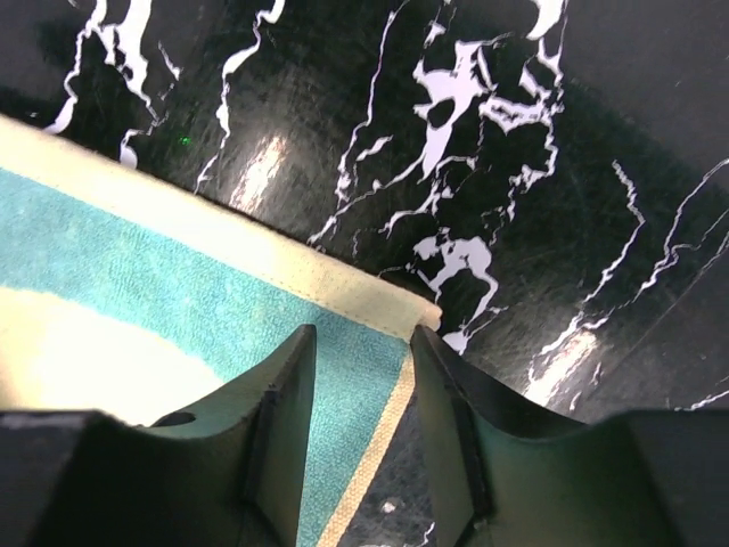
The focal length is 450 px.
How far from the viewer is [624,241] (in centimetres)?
13.8

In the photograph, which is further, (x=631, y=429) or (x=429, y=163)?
(x=429, y=163)

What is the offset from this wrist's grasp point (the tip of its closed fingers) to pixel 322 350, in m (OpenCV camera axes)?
(-0.014, 0.006, 0.005)

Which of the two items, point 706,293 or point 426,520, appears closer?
point 706,293

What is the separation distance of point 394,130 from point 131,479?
0.120 m

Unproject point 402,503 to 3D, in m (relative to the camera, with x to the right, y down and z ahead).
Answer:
(0.013, 0.087, 0.172)

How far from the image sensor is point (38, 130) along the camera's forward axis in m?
0.149

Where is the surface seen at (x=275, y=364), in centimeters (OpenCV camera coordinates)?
(-2.3, 2.1, 10.7)

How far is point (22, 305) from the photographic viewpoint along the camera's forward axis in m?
0.162

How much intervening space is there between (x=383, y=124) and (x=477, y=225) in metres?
0.043

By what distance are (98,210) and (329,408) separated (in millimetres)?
105

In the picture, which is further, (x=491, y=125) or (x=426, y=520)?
(x=426, y=520)

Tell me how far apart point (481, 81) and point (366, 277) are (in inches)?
2.73

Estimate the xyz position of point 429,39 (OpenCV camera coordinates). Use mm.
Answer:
(18, -70, 130)

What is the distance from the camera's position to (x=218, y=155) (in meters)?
0.145

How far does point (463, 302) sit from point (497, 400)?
0.066 m

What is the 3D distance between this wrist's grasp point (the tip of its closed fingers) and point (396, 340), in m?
0.012

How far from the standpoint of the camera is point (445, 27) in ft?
0.421

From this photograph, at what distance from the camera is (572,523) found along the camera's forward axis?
4.2 centimetres

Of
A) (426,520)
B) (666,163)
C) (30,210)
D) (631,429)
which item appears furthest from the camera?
(426,520)

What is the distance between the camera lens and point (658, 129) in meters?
0.129

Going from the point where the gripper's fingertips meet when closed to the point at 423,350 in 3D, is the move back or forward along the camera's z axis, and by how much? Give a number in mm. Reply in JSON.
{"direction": "back", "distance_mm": 24}

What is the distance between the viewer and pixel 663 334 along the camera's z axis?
0.144 m

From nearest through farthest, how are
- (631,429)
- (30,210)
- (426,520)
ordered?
(631,429) → (30,210) → (426,520)

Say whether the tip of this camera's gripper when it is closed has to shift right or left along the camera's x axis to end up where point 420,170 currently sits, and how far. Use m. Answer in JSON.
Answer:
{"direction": "right", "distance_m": 0.018}

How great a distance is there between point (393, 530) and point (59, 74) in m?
0.203

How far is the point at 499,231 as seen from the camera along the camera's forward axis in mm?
142
